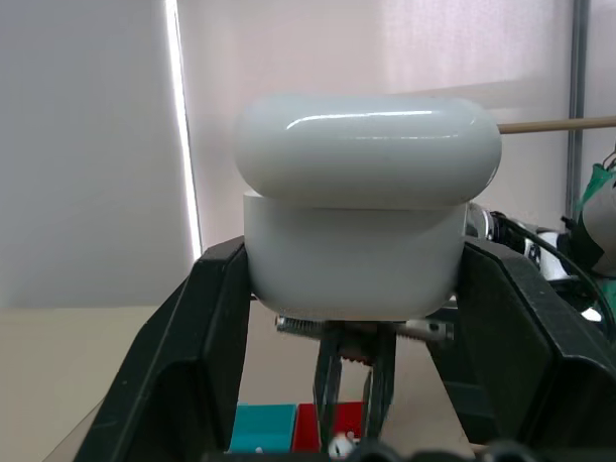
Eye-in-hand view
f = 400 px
the white case near (356,238) distance to camera - 86mm
point (283,413) distance to camera - 353mm
point (181,315) distance to camera - 67mm
point (576,116) distance to camera - 896mm
point (180,80) distance to camera - 912mm
point (574,257) distance to camera - 333mm
depth at point (389,246) - 87mm
3D dist point (576,116) to the white case near (356,238) - 1046mm
